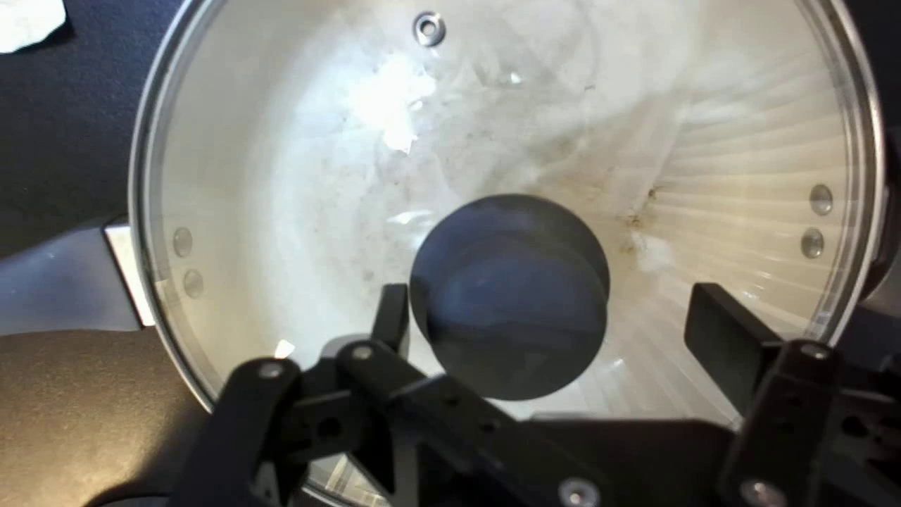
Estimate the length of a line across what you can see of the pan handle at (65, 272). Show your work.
Actual span ~ 4.0 cm
Edges: (58, 236), (77, 329)
Apparent span = sqrt((77 - 58)**2 + (329 - 236)**2) = 95 px
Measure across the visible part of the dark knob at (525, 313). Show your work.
Actual span ~ 6.5 cm
Edges: (463, 206), (567, 385)
Apparent span = sqrt((567 - 463)**2 + (385 - 206)**2) = 207 px
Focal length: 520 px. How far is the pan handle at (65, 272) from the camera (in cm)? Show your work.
Depth = focal length * actual span / apparent span = 520 * 4.0 / 95 = 21.9 cm
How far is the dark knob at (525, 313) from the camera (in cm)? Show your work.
Depth = focal length * actual span / apparent span = 520 * 6.5 / 207 = 16.3 cm
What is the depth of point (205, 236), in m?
0.221
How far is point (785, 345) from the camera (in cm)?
12.1
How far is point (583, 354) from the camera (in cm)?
15.7
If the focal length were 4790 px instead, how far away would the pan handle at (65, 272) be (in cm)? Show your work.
Depth = focal length * actual span / apparent span = 4790 * 4.0 / 95 = 201.7 cm
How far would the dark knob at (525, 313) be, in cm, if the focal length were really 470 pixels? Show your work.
Depth = focal length * actual span / apparent span = 470 * 6.5 / 207 = 14.8 cm
